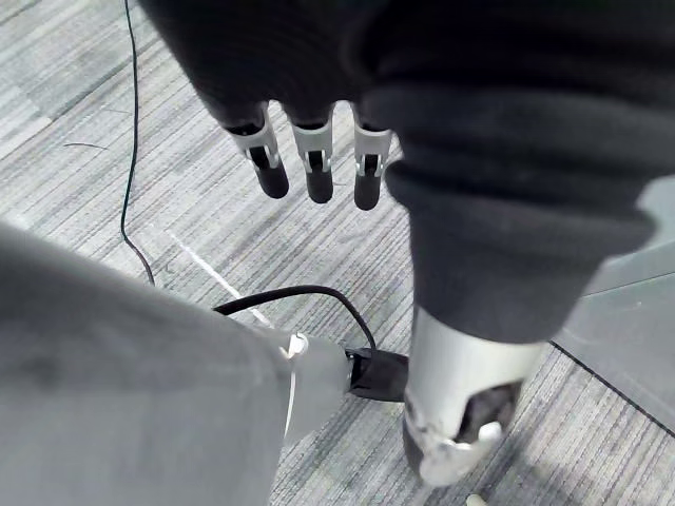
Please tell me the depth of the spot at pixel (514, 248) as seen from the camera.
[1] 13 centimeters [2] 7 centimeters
[2]
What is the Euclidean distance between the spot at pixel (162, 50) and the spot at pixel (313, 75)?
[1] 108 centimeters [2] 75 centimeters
[2]
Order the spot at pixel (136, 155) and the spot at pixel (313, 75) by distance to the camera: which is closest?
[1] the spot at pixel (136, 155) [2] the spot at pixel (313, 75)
[2]
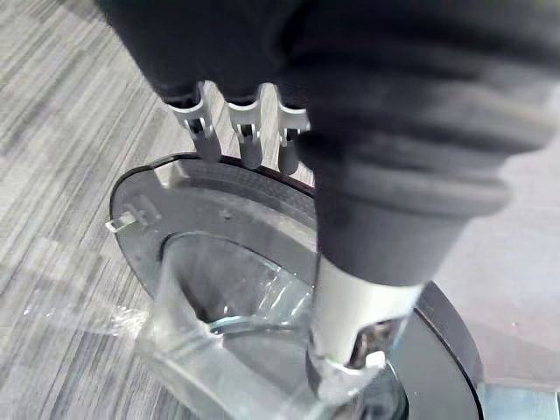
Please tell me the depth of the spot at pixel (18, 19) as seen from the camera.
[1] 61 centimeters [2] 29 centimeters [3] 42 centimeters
[1]
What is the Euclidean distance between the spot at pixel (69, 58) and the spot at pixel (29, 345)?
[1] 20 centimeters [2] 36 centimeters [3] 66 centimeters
[3]
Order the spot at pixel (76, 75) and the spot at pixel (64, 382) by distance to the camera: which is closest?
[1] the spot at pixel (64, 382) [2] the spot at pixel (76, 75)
[1]
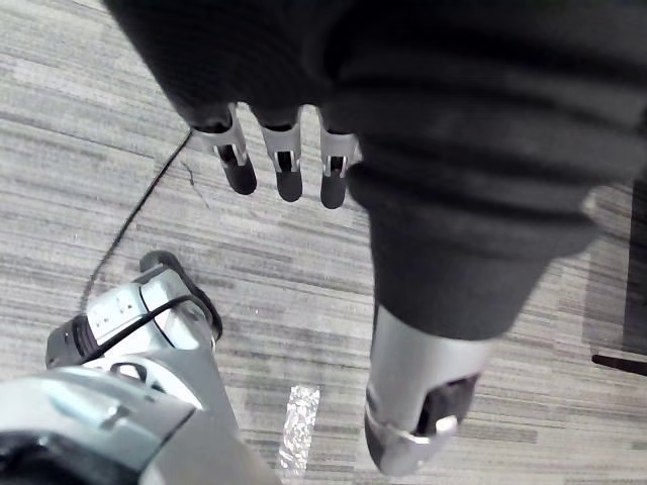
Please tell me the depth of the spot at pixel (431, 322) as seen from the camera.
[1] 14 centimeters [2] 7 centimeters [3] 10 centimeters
[2]
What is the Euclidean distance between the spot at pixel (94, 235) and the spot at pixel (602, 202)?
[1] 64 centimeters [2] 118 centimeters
[2]
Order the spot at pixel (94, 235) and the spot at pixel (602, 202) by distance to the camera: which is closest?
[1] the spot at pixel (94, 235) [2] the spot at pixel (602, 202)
[1]
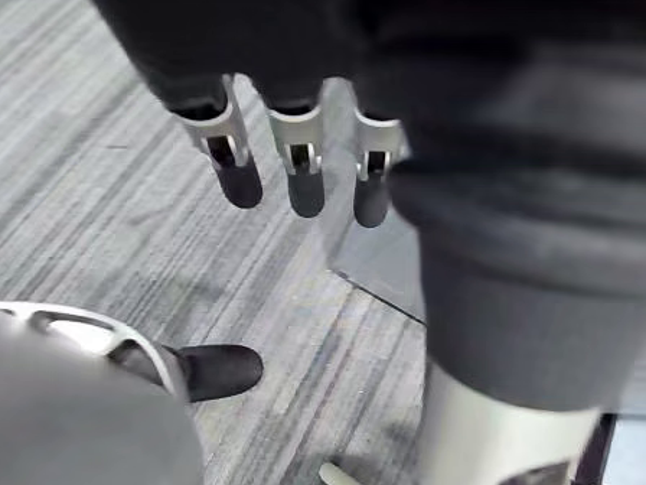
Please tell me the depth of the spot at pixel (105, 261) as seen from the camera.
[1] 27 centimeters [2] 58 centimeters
[2]
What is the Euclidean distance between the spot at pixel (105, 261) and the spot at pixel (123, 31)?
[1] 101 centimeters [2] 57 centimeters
[2]
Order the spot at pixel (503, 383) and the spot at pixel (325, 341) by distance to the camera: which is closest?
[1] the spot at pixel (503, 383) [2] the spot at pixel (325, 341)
[1]
